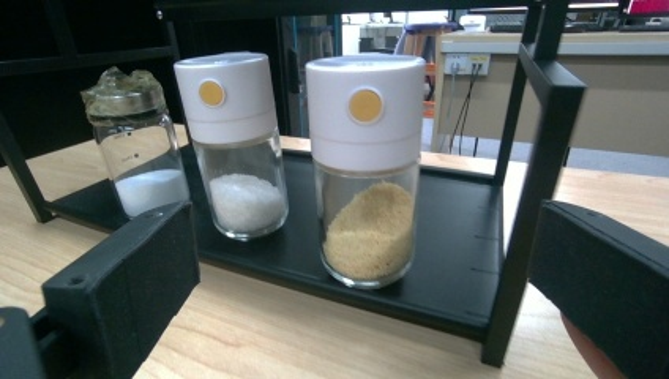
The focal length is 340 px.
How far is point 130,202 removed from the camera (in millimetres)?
289

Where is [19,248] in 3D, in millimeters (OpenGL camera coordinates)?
(-259, -49, -281)

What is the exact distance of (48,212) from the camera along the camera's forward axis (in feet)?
1.04

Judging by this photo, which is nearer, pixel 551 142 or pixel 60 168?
pixel 551 142

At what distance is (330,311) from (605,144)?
61.98 inches

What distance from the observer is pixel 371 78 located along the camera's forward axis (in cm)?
14.7

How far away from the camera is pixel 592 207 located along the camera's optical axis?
1.019ft

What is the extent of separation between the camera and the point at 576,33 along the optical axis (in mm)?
1339

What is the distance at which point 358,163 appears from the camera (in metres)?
0.17

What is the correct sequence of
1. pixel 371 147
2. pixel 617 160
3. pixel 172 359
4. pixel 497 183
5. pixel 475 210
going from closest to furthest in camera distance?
pixel 371 147 → pixel 172 359 → pixel 475 210 → pixel 497 183 → pixel 617 160

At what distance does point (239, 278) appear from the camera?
9.43 inches

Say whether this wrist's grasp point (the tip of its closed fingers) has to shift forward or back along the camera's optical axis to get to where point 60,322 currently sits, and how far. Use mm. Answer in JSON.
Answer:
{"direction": "back", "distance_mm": 58}

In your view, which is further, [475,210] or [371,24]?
[371,24]

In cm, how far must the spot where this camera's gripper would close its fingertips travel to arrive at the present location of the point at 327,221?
8.5

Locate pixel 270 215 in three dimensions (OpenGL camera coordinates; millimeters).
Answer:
(-46, -19, -253)

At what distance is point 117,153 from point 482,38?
4.691 ft

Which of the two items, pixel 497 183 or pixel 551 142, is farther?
pixel 497 183

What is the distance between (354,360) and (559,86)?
155 mm

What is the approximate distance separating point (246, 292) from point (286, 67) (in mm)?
1340

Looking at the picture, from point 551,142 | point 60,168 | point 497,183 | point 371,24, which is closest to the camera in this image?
point 551,142

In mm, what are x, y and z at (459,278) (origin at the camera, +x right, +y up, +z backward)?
(79, -56, -214)

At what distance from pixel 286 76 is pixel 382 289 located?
4.469 ft

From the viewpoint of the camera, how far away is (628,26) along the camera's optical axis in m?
1.40

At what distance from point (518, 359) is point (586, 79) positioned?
1.48m

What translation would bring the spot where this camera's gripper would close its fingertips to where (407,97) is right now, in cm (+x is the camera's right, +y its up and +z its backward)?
(2.5, 4.8, -4.3)

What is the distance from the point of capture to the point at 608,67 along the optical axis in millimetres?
1236

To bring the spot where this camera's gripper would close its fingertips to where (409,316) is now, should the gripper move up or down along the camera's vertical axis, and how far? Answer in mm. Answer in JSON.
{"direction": "down", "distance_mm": 64}
